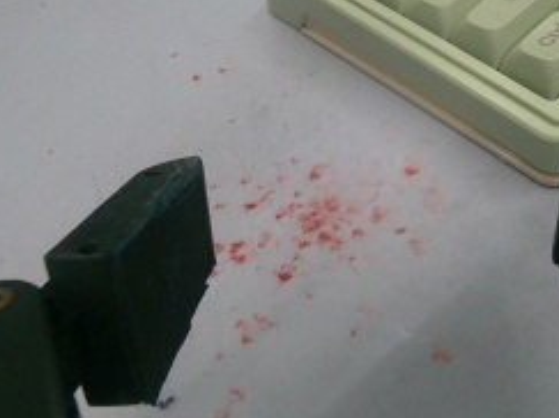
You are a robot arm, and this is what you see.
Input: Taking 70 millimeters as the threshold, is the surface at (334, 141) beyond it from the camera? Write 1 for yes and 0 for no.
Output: 1
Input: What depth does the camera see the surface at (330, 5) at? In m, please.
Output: 0.169
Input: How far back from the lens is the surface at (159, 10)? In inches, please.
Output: 10.2
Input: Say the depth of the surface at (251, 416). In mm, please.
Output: 134
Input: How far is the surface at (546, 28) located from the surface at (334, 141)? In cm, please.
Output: 7.4
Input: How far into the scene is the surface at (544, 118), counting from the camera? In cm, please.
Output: 11.8
